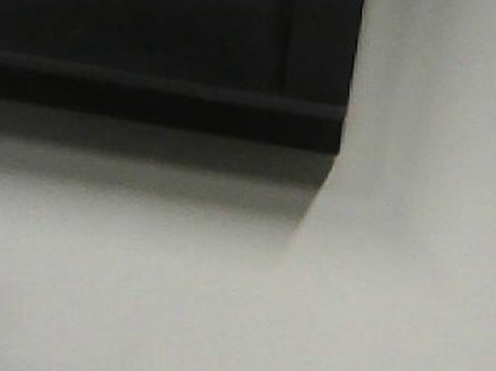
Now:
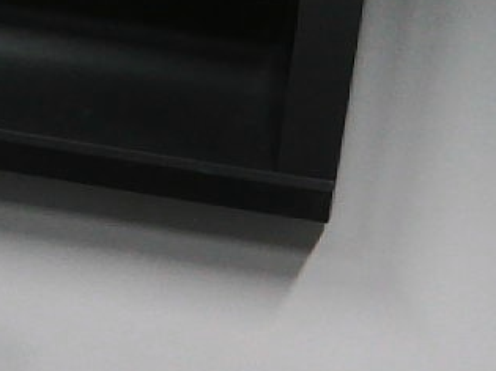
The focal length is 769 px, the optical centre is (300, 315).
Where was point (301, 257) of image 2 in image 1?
[309, 194]
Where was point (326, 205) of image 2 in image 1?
[336, 135]
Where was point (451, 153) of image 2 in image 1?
[471, 78]
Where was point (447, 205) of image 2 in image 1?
[467, 135]
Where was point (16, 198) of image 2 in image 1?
[3, 131]
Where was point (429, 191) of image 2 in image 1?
[446, 120]
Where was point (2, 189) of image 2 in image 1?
out of view
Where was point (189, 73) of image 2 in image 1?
out of view
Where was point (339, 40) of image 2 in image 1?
out of view
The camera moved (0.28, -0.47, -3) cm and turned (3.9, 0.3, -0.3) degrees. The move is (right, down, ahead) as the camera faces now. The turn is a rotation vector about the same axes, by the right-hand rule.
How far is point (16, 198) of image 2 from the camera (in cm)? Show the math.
In image 1: (3, 131)
Lens distortion: small
Without the rotation = (3, 131) rotated by (-3.9, -0.3, 0.3) degrees = (3, 184)
Disparity in y = 184 - 198 = -14 px
Pixels from centre = 184 - 315 = -131 px
Depth = (focal length × move down - pixels from centre × move ahead) / disparity = (769 × (-0.47) - (-131) × (-3)) / (-14) = (-361.43 - 393) / (-14) = -754.43 / (-14) = 53.9 cm
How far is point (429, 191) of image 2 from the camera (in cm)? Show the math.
In image 1: (446, 120)
Lens distortion: small
Without the rotation = (446, 120) rotated by (-3.9, -0.3, 0.3) degrees = (441, 176)
Disparity in y = 176 - 191 = -15 px
Pixels from centre = 176 - 315 = -139 px
Depth = (focal length × move down - pixels from centre × move ahead) / disparity = (769 × (-0.47) - (-139) × (-3)) / (-15) = (-361.43 - 417) / (-15) = -778.43 / (-15) = 51.9 cm
